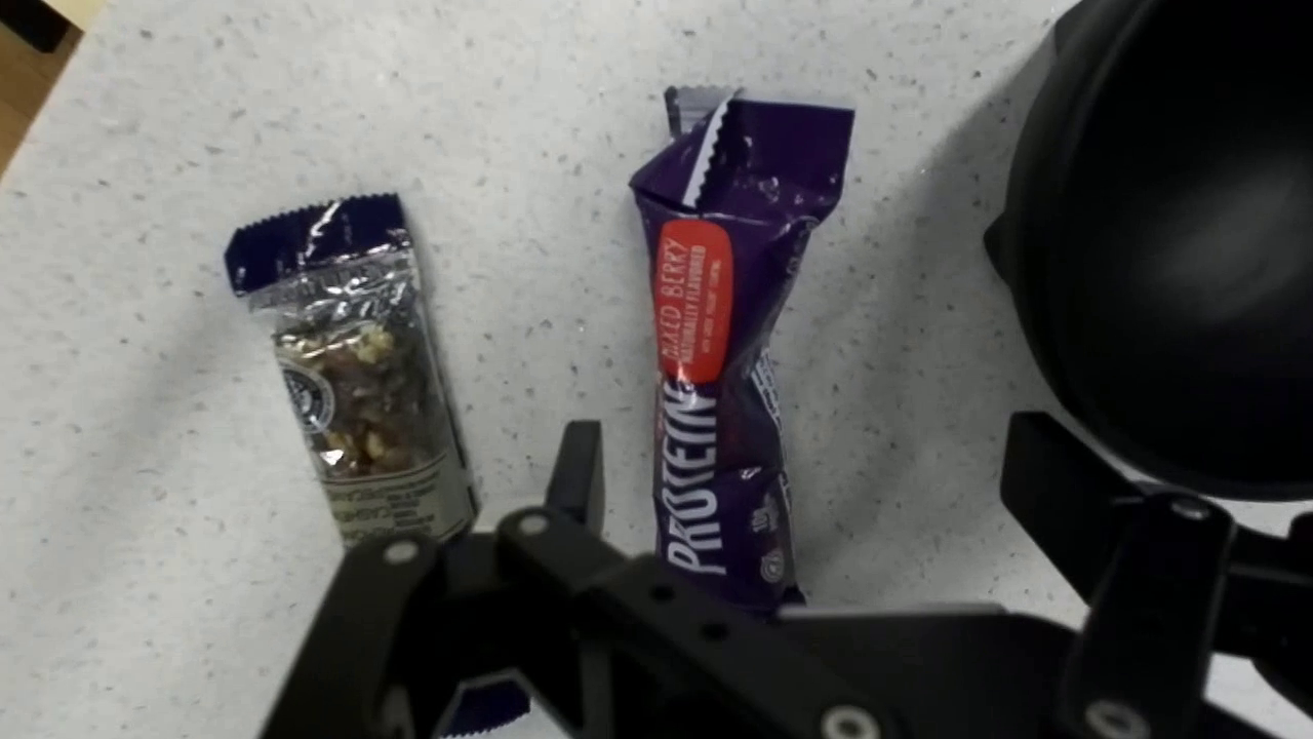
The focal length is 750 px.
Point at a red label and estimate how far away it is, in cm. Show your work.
Location: (694, 255)
Edge pixels: (692, 220), (692, 382)
Apparent span = 382 - 220 = 162 px
Physical span ≈ 3.7 cm
Distance = focal length · physical span / apparent span = 750 · 3.7 / 162 = 17.1 cm
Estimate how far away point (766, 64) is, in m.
0.176
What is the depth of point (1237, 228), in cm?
18.8
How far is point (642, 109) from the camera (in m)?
0.178
